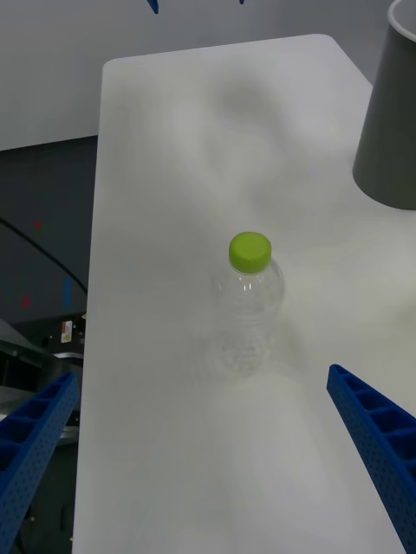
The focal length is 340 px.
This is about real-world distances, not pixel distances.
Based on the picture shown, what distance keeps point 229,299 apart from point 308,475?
0.696ft

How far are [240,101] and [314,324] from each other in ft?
1.772

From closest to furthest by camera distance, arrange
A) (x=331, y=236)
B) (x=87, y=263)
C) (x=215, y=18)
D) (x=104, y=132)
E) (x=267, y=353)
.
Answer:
(x=267, y=353) < (x=331, y=236) < (x=104, y=132) < (x=87, y=263) < (x=215, y=18)

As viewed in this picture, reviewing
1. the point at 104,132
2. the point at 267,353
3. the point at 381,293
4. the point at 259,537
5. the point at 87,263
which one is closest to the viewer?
the point at 259,537

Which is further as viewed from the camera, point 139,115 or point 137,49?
point 137,49

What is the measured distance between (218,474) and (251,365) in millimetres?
123

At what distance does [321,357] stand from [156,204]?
1.143 ft

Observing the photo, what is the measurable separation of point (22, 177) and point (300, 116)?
5.175 ft

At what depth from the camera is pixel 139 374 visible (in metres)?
0.404

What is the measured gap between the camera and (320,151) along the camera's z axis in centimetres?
62.7

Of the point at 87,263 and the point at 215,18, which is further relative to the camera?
the point at 215,18

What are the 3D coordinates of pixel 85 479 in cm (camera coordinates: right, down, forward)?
(-12.1, 20.3, 34.2)

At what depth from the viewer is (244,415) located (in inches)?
14.76

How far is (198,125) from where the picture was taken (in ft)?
2.272

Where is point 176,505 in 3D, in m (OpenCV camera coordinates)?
(-0.027, 0.220, 0.327)

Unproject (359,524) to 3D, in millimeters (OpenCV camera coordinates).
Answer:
(145, 230, 316)

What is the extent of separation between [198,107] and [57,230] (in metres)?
1.050

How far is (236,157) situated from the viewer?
0.630 metres

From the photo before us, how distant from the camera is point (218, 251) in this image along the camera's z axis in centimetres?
50.8

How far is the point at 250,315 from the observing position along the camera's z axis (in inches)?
11.11

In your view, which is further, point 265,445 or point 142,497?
point 265,445

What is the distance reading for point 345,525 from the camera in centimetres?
31.6

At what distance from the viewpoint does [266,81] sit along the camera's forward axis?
0.778m
